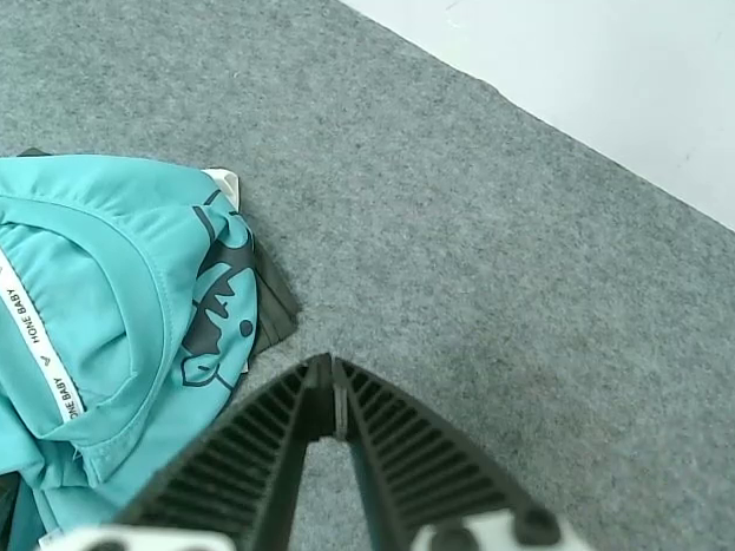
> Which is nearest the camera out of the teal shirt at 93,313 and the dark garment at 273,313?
teal shirt
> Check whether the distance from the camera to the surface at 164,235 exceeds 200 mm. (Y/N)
Y
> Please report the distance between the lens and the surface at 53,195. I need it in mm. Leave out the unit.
282
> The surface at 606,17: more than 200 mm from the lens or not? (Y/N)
Y
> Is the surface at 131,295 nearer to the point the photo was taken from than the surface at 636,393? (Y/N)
Y
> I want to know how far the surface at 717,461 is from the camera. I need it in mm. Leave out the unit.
376
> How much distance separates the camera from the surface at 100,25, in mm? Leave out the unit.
414
